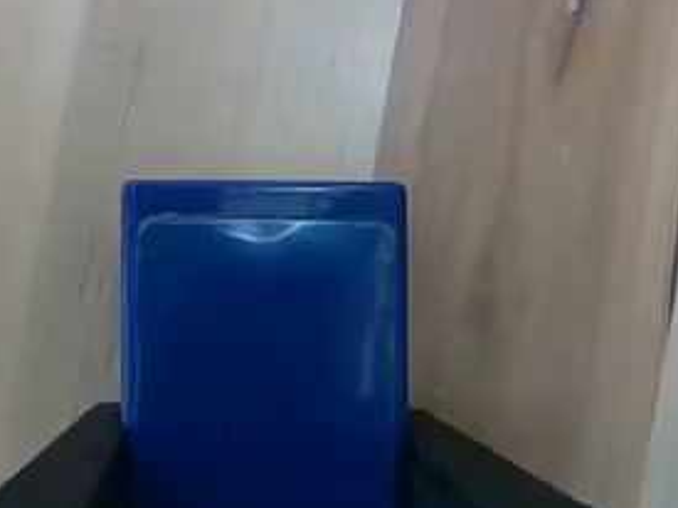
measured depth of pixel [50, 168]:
9.7 cm.
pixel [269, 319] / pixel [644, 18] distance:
6.3 cm.
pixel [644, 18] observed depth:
11.3 cm.
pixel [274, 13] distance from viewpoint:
10.4 cm.
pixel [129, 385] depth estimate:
8.6 cm.
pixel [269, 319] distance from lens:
8.9 cm.
